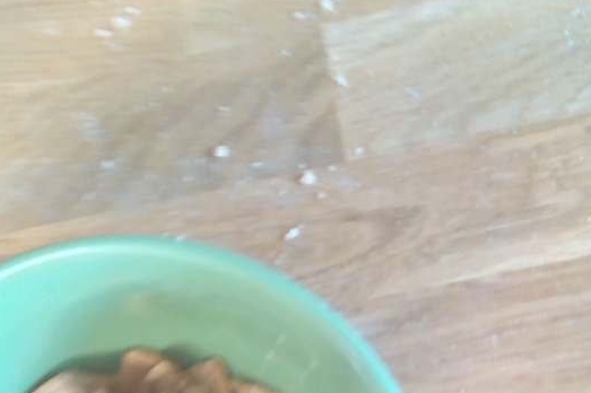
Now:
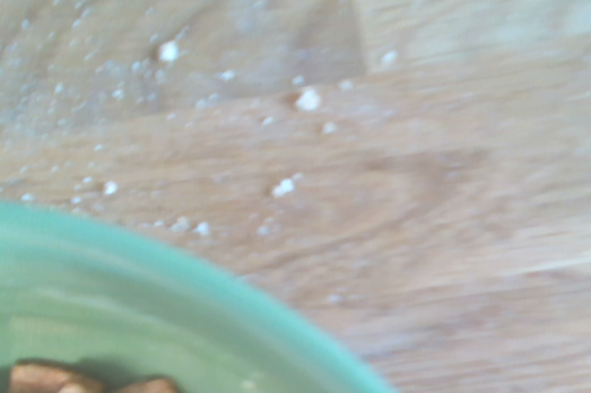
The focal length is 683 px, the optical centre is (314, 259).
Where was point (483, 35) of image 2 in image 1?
[414, 136]
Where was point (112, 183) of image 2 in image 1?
[182, 235]
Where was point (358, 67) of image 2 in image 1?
[340, 157]
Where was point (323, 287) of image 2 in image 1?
[319, 297]
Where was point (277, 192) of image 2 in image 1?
[287, 237]
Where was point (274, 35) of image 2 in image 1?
[284, 139]
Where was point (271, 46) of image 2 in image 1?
[283, 146]
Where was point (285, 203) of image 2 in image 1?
[293, 244]
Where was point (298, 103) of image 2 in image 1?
[302, 180]
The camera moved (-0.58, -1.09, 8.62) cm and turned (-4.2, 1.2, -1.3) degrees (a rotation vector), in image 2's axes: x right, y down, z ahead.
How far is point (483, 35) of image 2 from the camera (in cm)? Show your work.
Same point in image 1: (414, 136)
Lens distortion: small
Corrected for the turn = (414, 136) rotated by (4.2, -1.2, 1.3) degrees = (404, 86)
Parallax in x = 404 - 483 = -79 px
Pixels from centre = 404 - 314 = 90 px
Depth = (focal length * move right - pixels from centre * move ahead) / parallax = (683 * (-0.58) - 90 * 8.62) / (-79) = (-396.14 - 775.8) / (-79) = -1171.94 / (-79) = 14.8 cm
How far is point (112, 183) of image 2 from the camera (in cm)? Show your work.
Same point in image 1: (182, 235)
Lens distortion: small
Corrected for the turn = (182, 235) rotated by (4.2, -1.2, 1.3) degrees = (167, 181)
Parallax in x = 167 - 112 = 55 px
Pixels from centre = 167 - 314 = -147 px
Depth = (focal length * move right - pixels from centre * move ahead) / parallax = (683 * (-0.58) - (-147) * 8.62) / 55 = (-396.14 - (-1267.14)) / 55 = 871 / 55 = 15.8 cm
